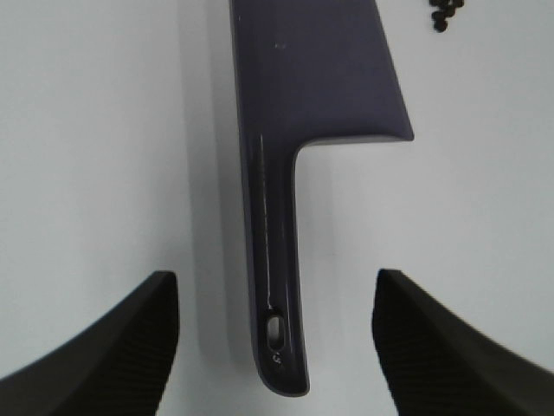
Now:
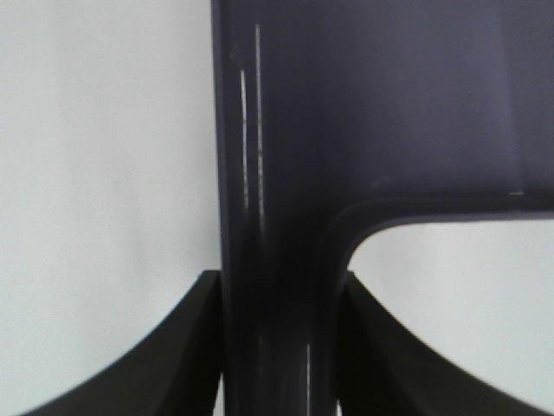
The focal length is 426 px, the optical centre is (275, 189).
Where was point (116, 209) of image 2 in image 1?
[130, 173]
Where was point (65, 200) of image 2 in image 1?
[80, 166]
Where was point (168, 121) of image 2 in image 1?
[177, 90]
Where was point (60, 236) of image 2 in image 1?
[75, 200]
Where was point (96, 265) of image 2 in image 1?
[112, 228]
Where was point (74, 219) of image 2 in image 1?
[89, 184]
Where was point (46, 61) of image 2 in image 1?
[58, 34]
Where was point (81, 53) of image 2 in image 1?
[93, 27]
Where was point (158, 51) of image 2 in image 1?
[166, 25]
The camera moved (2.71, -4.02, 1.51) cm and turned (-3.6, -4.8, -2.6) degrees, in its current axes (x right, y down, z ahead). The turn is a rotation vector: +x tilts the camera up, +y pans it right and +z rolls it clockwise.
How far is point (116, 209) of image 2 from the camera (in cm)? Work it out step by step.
Match in image 1: (130, 173)
Lens distortion: small
With the camera's turn undone = (130, 173) rotated by (3.6, 4.8, 2.6) degrees = (170, 141)
Parallax in y = 141 - 209 = -68 px
Pixels from centre = 141 - 189 = -48 px
Depth = (focal length * move down - pixels from centre * move ahead) / parallax = (426 * (-4.02) - (-48) * 1.51) / (-68) = (-1712.52 - (-72.48)) / (-68) = -1640.04 / (-68) = 24.1 cm
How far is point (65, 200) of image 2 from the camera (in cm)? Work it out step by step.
Match in image 1: (80, 166)
Lens distortion: small
With the camera's turn undone = (80, 166) rotated by (3.6, 4.8, 2.6) degrees = (122, 132)
Parallax in y = 132 - 200 = -68 px
Pixels from centre = 132 - 189 = -57 px
Depth = (focal length * move down - pixels from centre * move ahead) / parallax = (426 * (-4.02) - (-57) * 1.51) / (-68) = (-1712.52 - (-86.07)) / (-68) = -1626.45 / (-68) = 23.9 cm
